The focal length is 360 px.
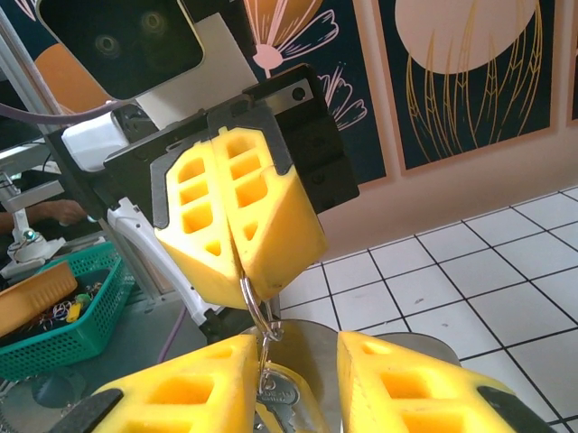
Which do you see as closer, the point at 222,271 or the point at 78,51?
the point at 222,271

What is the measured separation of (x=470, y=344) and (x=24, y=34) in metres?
0.853

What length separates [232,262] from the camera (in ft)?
0.332

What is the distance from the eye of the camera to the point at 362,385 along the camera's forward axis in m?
0.065

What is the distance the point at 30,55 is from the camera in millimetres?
611

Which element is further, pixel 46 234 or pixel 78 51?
pixel 46 234

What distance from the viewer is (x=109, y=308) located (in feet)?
2.433

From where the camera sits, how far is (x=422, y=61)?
0.665 meters

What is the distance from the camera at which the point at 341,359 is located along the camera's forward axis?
0.086 m

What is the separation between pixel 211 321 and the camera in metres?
0.453

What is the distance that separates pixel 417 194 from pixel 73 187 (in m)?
0.644

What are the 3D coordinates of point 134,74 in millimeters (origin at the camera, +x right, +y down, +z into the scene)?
(-58, -55, 133)

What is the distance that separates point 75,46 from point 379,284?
599 mm

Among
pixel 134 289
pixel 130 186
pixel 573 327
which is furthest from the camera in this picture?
pixel 134 289

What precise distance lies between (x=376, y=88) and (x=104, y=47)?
63.2 cm

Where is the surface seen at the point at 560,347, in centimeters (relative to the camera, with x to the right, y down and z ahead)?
(34.0, 16.0, 44.3)

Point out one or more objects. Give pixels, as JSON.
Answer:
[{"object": "keyring", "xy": [251, 296]}, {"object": "silvery key", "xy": [291, 400]}]

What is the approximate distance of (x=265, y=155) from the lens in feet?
0.396
